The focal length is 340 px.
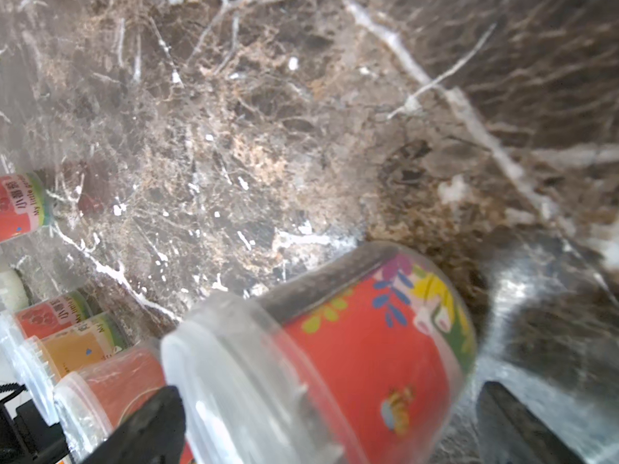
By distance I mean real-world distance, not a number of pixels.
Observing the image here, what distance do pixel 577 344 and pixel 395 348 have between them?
0.05 meters

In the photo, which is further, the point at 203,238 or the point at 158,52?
the point at 203,238

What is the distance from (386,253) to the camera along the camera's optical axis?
10.9 cm

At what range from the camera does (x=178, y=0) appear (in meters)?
0.14

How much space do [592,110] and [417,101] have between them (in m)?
0.04

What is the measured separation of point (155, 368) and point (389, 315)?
22.5 centimetres

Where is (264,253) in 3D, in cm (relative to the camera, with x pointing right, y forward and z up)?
(-2.1, 16.3, -0.9)

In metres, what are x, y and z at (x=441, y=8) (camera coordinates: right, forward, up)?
(0.034, 0.084, 0.054)

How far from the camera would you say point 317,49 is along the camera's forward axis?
110 mm

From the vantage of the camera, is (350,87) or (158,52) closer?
(350,87)

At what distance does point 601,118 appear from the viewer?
71mm

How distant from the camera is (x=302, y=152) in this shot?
0.13 metres

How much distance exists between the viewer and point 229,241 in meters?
0.18

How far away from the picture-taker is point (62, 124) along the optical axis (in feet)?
0.89

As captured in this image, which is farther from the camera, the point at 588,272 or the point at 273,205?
the point at 273,205

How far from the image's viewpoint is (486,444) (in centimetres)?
9.1

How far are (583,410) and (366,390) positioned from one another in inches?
2.66
